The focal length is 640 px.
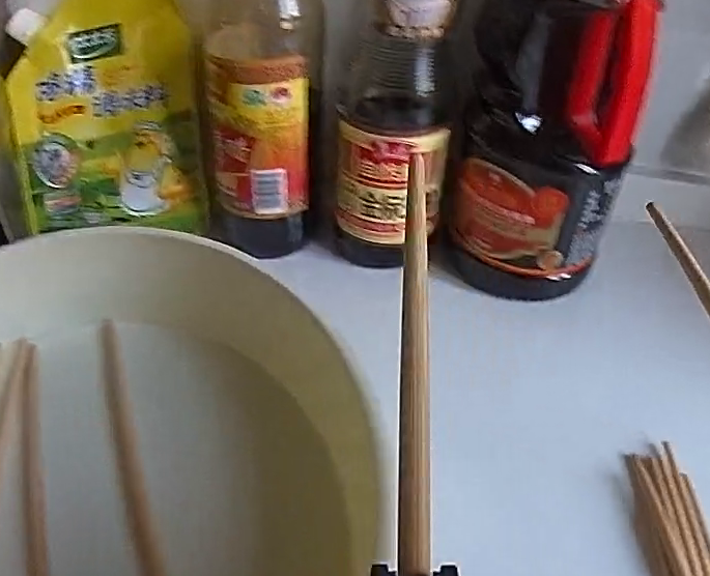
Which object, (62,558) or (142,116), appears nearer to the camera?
(62,558)

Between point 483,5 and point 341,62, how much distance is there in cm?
8.6

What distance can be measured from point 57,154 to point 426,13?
0.247 m

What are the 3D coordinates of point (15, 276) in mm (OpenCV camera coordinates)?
(-178, -14, 301)

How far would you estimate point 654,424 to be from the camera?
0.321 meters

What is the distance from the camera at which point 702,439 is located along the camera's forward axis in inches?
12.36

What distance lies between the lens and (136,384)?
30.1 cm

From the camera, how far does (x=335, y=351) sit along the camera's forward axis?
0.817 ft

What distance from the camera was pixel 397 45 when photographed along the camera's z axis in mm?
307

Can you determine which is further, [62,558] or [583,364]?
[583,364]

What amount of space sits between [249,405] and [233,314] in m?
0.045

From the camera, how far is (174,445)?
10.89 inches

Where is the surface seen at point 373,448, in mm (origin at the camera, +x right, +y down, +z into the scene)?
(6, 56, 219)

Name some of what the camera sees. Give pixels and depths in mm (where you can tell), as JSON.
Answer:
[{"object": "yellow-green pouch", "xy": [103, 115], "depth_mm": 377}, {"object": "wooden chopstick", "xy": [414, 373]}]

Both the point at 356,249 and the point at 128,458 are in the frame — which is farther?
the point at 356,249

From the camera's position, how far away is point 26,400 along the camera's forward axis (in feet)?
0.952

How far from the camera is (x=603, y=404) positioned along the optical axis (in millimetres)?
330

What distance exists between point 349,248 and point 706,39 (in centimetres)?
28.6
